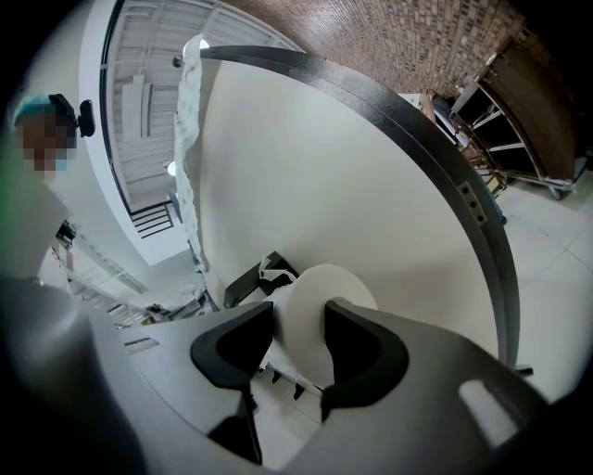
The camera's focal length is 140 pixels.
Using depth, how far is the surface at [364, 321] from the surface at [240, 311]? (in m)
approx. 0.077 m
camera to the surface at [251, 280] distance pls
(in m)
approx. 0.181 m
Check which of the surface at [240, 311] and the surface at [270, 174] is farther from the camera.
the surface at [270, 174]
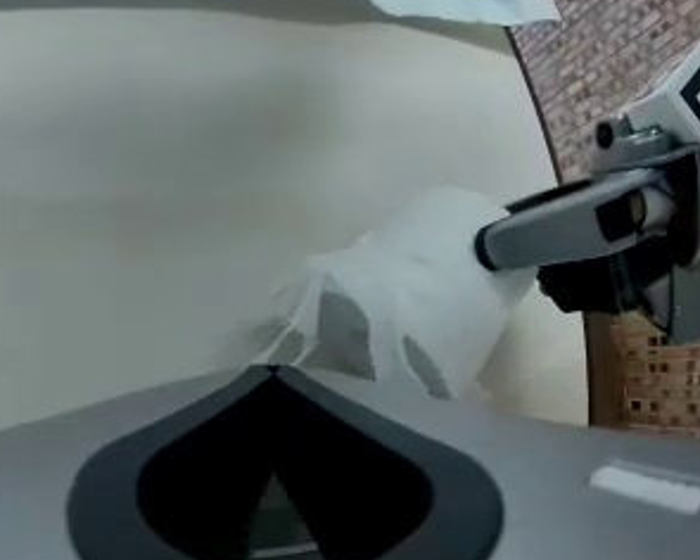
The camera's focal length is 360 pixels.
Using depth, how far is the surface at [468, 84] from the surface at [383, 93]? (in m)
approx. 0.113 m
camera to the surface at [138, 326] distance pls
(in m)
approx. 0.208 m
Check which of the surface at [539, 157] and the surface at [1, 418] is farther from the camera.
the surface at [539, 157]
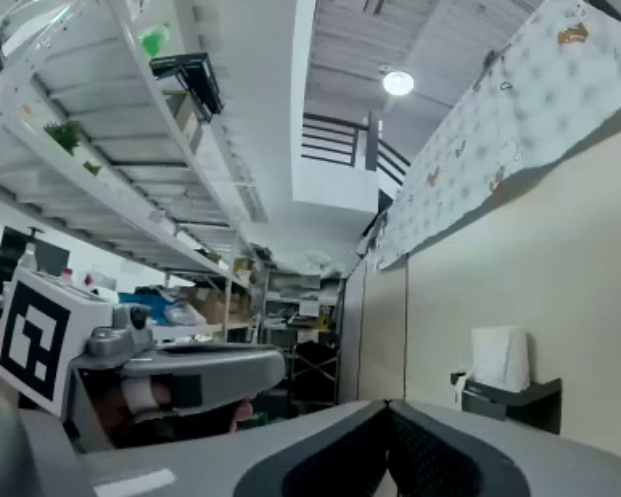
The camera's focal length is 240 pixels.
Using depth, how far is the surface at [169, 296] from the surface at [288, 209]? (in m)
approx. 2.223 m
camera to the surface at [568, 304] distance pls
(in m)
approx. 0.213 m
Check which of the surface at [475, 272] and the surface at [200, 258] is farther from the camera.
the surface at [200, 258]
